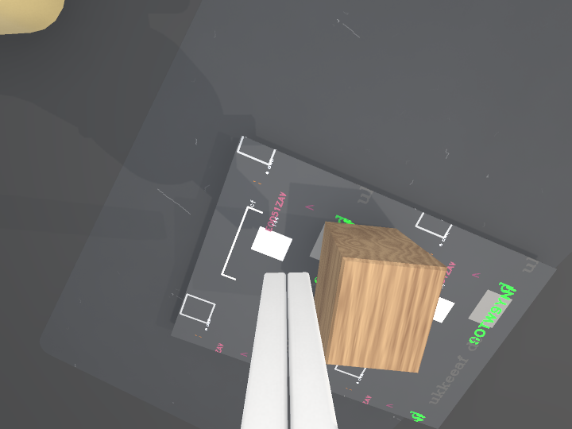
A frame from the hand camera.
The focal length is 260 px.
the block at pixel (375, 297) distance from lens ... 0.117m.
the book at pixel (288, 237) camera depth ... 0.173m.
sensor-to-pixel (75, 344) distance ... 0.213m.
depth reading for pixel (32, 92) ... 0.165m.
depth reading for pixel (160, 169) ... 0.176m.
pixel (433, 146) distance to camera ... 0.169m.
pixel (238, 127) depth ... 0.168m.
